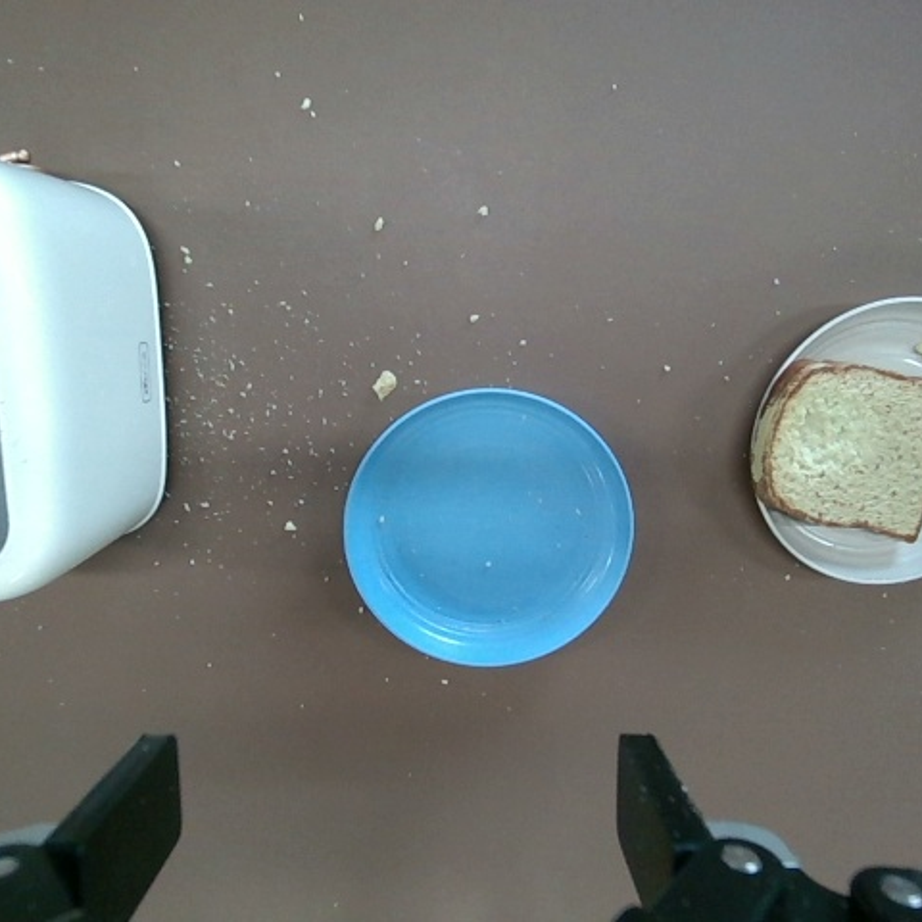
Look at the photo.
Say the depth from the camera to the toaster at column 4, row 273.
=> About 33.6 centimeters from the camera.
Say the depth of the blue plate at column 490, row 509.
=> About 52.5 centimeters from the camera.
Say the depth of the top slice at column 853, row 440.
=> About 48.7 centimeters from the camera.
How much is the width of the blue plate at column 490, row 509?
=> Looks like 19.7 centimeters.
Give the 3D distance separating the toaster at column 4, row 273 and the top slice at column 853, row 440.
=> Close to 49.7 centimeters.
